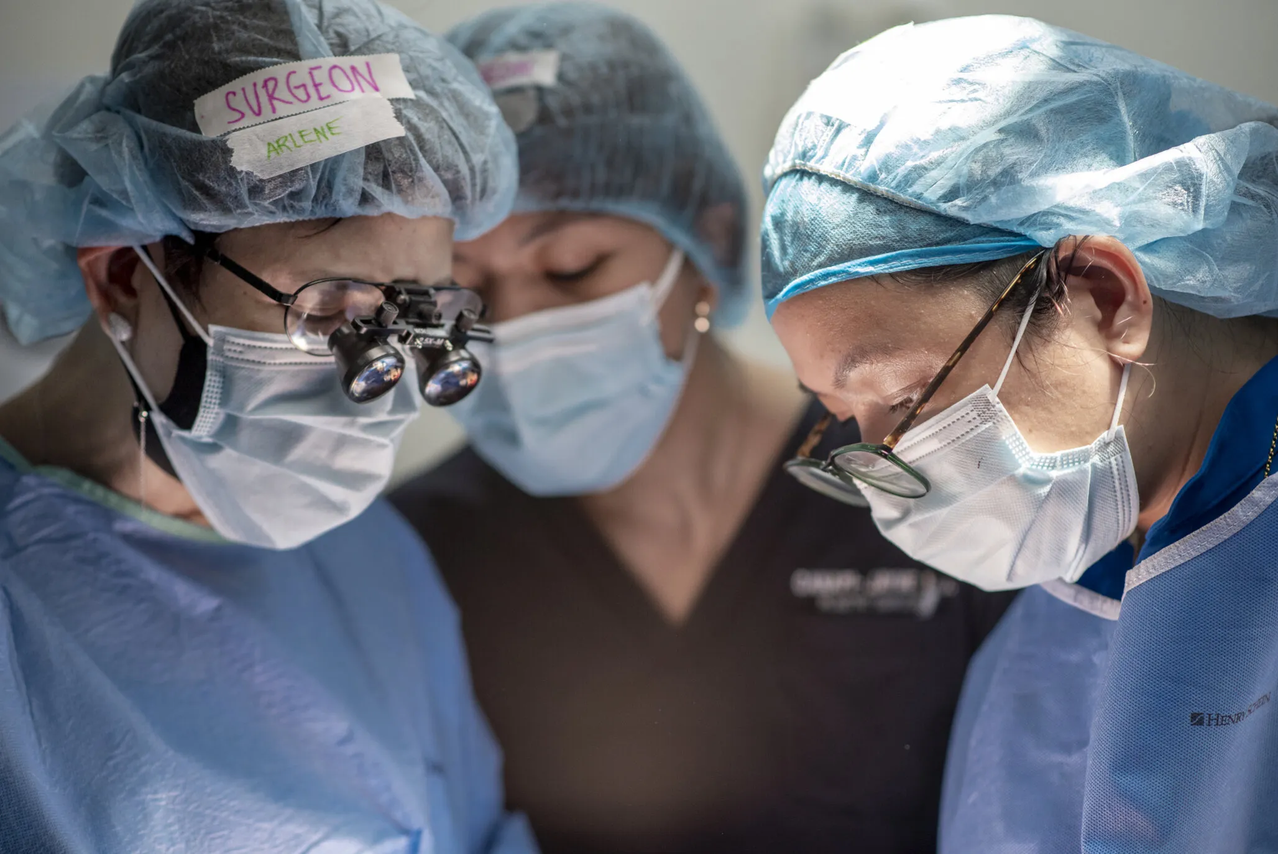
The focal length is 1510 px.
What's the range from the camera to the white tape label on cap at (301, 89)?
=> I'd estimate 769 millimeters.
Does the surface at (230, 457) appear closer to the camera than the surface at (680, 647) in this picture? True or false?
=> true
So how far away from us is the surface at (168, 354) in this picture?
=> 801 millimeters from the camera.
